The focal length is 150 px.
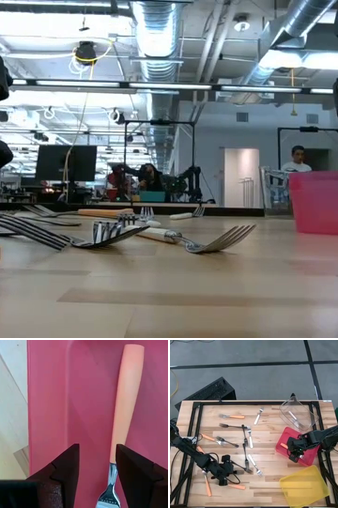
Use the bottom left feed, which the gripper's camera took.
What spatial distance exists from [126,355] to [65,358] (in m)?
0.060

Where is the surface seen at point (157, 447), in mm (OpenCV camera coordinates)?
(73, 24, 150)

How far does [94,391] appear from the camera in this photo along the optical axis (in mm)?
151

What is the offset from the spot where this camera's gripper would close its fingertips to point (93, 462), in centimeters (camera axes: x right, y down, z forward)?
(0.0, 2.2, 4.9)

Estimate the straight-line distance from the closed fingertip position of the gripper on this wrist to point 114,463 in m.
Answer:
0.042

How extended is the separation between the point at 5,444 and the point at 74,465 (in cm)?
12.4

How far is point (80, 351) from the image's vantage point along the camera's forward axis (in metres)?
0.148

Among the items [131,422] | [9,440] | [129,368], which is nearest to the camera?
[129,368]

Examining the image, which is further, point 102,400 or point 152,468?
point 102,400

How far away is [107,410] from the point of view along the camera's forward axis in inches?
5.91

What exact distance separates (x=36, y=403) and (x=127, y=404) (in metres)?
0.090

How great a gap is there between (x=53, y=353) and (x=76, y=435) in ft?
0.282

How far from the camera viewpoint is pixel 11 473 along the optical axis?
0.573 feet

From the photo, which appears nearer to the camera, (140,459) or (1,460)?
(140,459)

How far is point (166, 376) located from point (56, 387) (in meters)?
0.106

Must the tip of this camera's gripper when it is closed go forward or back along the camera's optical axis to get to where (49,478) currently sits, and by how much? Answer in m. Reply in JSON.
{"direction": "back", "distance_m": 0.049}

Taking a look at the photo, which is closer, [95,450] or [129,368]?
[129,368]

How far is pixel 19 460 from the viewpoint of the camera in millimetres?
172

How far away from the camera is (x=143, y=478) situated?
66mm

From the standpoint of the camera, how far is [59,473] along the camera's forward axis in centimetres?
6.4

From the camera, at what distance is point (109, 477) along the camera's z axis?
14.6cm

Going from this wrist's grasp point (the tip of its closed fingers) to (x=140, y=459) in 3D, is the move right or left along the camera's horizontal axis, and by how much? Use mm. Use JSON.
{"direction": "right", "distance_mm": 19}

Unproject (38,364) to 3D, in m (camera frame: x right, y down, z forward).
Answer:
(-0.046, -0.060, 0.153)

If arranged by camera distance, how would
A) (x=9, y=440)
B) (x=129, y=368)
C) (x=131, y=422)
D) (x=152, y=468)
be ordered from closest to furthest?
(x=152, y=468) < (x=129, y=368) < (x=131, y=422) < (x=9, y=440)

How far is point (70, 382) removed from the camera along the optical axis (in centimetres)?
15.4

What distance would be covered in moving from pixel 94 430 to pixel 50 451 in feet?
0.176

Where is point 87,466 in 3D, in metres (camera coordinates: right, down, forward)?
(0.004, 0.045, 0.160)
